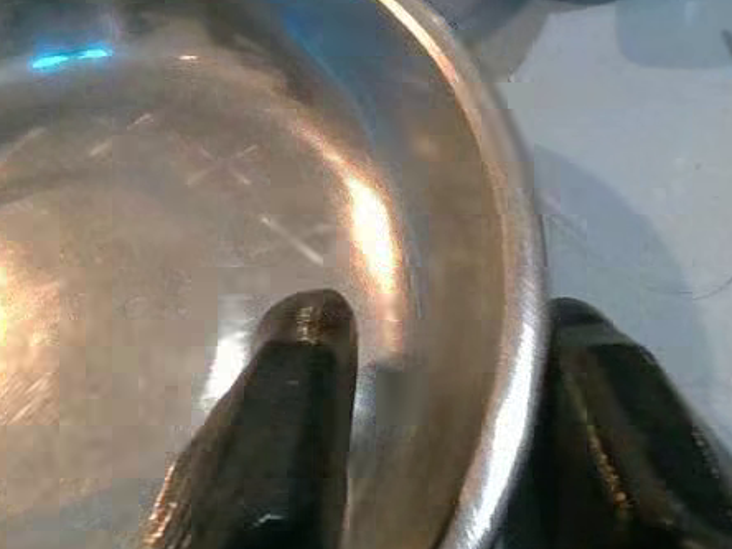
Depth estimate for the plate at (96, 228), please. 6 inches.
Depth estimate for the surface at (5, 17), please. 6 inches.
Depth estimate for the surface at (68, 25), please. 6 inches.
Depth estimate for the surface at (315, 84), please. 5 inches.
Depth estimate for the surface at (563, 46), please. 7 inches.
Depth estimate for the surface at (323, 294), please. 4 inches.
